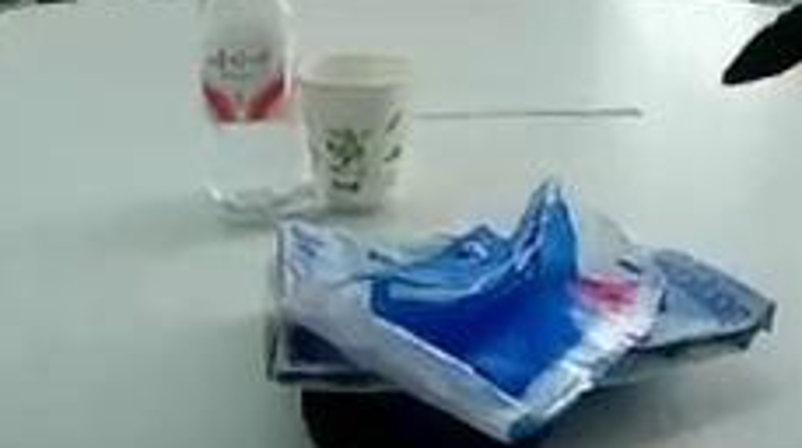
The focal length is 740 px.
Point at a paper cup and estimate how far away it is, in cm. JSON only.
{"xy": [351, 96], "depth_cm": 40.0}
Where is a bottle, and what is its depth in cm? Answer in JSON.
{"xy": [260, 166], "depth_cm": 41.4}
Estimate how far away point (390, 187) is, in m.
0.443
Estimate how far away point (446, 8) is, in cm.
94.7
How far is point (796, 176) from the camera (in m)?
0.514
